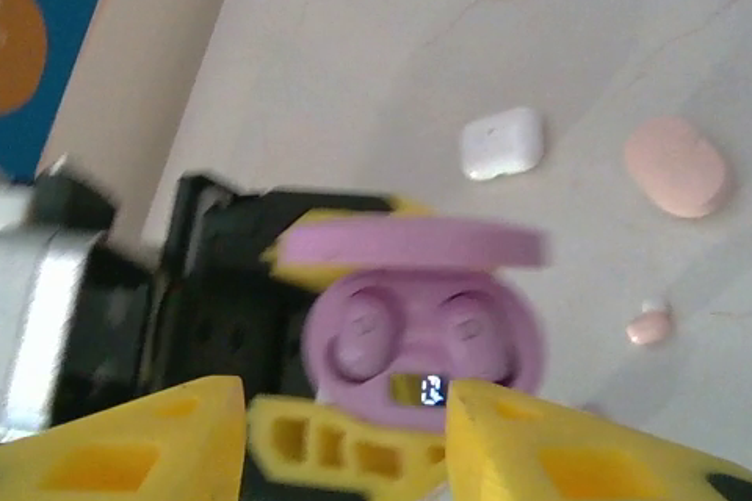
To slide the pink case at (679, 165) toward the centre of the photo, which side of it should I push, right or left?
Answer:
right
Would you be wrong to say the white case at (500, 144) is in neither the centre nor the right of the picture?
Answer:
yes
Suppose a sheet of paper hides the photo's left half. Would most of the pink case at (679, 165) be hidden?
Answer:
no
